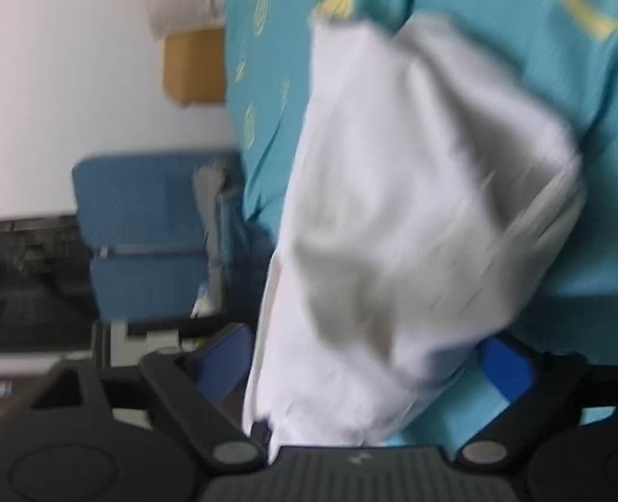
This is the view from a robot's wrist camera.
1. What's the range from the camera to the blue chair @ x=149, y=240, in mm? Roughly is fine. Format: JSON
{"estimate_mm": 1518}
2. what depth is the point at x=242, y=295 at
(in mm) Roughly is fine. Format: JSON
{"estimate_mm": 1231}
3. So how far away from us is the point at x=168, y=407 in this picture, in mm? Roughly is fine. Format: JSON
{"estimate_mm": 73}
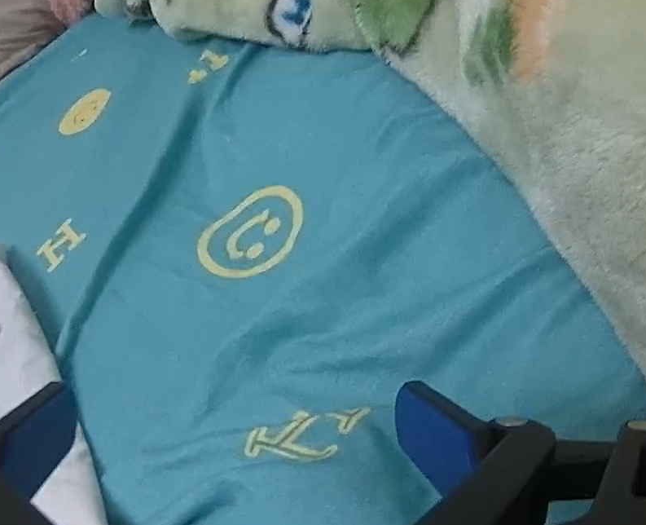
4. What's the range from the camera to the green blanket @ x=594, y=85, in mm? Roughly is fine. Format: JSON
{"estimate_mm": 161}
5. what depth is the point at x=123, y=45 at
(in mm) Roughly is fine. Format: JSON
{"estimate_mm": 661}
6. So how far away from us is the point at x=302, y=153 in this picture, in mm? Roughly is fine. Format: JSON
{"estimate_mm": 395}
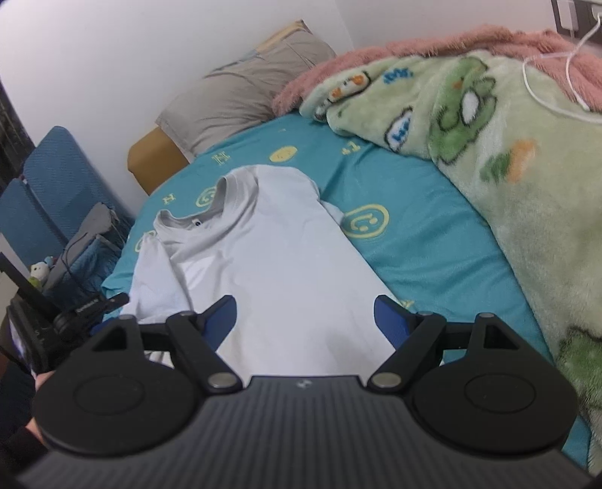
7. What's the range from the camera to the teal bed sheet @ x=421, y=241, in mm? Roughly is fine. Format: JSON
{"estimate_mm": 309}
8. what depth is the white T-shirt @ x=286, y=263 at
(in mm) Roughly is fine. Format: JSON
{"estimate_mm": 343}
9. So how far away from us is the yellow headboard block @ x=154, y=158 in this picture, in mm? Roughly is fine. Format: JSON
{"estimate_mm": 943}
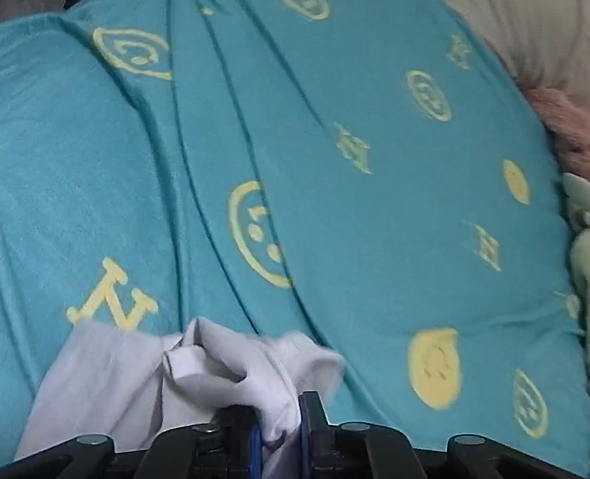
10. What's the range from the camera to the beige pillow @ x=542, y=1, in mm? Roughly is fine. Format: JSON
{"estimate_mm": 835}
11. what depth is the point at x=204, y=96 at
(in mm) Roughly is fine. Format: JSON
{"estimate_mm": 385}
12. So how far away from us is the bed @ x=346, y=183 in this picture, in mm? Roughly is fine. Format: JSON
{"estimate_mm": 448}
